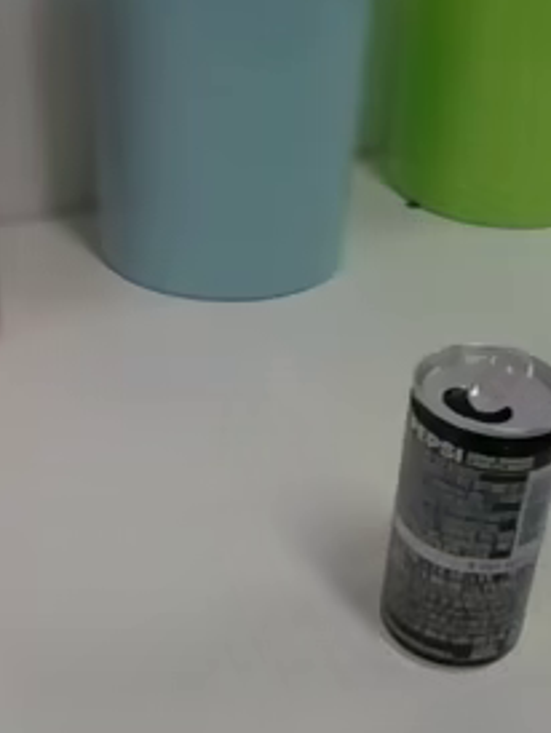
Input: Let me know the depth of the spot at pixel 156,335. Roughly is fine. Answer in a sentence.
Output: It's about 0.57 m away.
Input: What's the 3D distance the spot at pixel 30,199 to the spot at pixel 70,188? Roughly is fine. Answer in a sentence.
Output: It's about 0.03 m.
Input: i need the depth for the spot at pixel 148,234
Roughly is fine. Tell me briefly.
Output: 0.59 m.
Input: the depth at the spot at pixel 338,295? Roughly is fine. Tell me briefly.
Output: Estimated at 0.62 m.
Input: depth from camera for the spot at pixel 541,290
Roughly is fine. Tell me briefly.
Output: Approximately 0.63 m.
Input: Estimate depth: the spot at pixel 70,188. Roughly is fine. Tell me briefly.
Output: 0.69 m from the camera.
